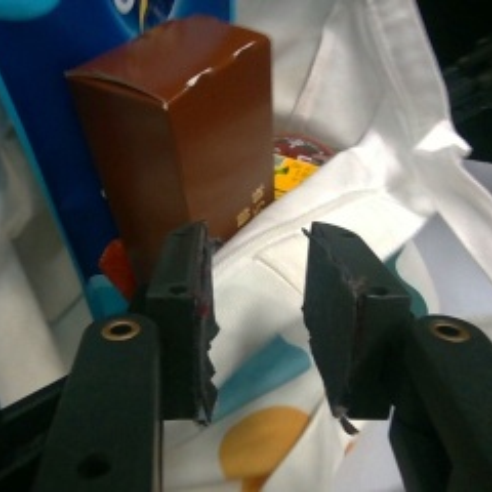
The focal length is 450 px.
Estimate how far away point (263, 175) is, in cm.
19.6
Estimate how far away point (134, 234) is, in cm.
19.9
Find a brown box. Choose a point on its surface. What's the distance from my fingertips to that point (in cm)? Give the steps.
Where the fingertips would meet: at (255, 276), depth ~ 11.4 cm
Brown box: at (181, 132), depth ~ 14.7 cm
Ahead = object depth - fingertip depth = 14.7 - 11.4 = 3.3 cm
Right of the fingertips ~ -2.2 cm
Down from the fingertips ~ -4.5 cm
Total distance = sqrt(ahead**2 + right**2 + down**2) = sqrt(3.3**2 + (-2.2)**2 + (-4.5)**2) = 6.0 cm
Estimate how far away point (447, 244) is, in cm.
34.0
